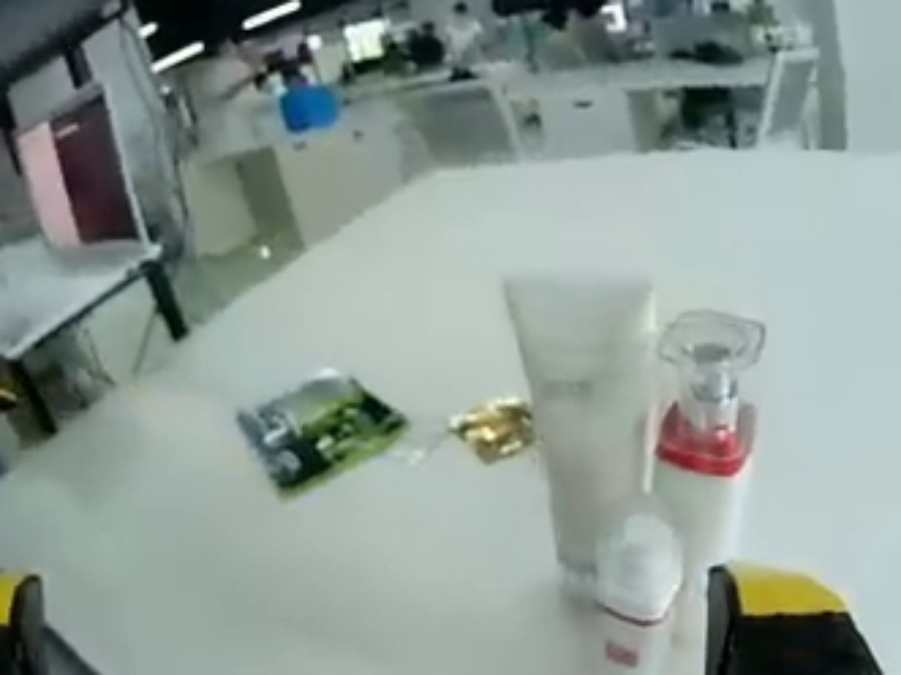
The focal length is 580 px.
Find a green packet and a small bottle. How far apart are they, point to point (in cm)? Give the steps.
Green packet: at (325, 425), depth ≈ 50.1 cm
Small bottle: at (706, 425), depth ≈ 18.5 cm
Gap across the image ≈ 17.2 cm
Depth gap = 50.1 − 18.5 = 31.6 cm
Distance = √(gap across the image² + depth gap²) = √(17.2² + 31.6²) = 36.0 cm
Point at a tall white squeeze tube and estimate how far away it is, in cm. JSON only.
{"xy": [586, 325], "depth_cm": 20.7}
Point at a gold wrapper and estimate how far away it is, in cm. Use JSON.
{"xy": [496, 431], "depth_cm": 43.4}
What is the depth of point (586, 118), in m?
2.215
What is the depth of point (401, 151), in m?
2.701
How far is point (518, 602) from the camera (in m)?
0.290
